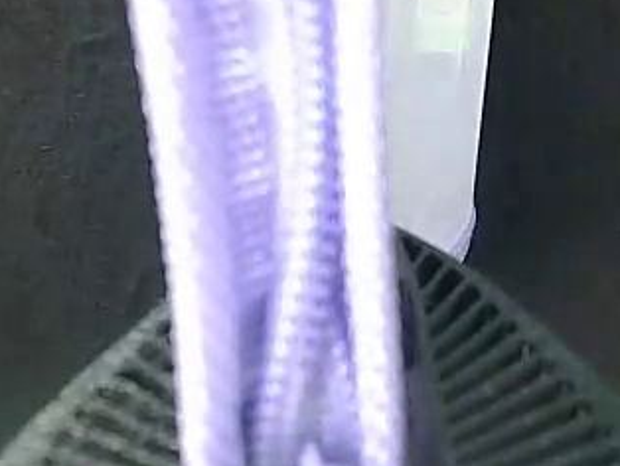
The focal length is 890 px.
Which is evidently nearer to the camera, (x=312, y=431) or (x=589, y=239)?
(x=312, y=431)

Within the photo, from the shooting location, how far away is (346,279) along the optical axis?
0.344 feet

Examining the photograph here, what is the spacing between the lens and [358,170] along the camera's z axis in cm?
10.3

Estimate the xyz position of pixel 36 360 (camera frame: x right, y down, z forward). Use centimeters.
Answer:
(-8.1, 3.7, 28.5)

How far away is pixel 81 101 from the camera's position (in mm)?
269

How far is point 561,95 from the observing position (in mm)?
261

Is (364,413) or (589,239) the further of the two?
(589,239)

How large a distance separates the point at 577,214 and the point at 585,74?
4.3cm

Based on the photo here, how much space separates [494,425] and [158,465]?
3.4 centimetres

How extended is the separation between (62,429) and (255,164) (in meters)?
0.033

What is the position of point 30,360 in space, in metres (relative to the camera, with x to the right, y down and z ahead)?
(-0.083, 0.037, 0.285)

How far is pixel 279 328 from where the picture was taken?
0.338 feet

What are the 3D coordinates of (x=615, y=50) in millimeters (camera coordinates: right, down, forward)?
(91, -54, 257)

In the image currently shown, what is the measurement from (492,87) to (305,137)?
0.565ft

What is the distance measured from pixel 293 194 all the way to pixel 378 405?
0.084ft

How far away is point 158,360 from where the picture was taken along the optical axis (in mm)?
106

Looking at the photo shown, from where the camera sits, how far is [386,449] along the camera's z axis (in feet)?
0.338

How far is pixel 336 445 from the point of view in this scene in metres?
0.106

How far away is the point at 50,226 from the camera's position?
10.90 inches

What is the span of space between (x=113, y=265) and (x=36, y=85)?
5.8cm
